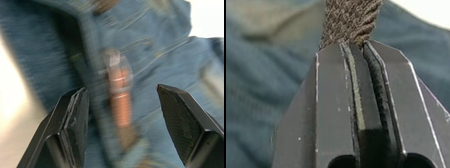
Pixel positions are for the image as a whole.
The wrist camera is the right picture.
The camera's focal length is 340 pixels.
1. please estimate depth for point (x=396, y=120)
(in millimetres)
about 62 millimetres
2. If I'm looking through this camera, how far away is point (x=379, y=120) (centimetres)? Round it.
about 6 centimetres
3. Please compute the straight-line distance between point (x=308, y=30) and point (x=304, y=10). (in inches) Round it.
about 2 inches
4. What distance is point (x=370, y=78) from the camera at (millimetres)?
about 74 millimetres
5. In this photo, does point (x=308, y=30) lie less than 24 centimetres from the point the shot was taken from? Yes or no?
no
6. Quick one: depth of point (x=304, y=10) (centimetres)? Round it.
about 45 centimetres
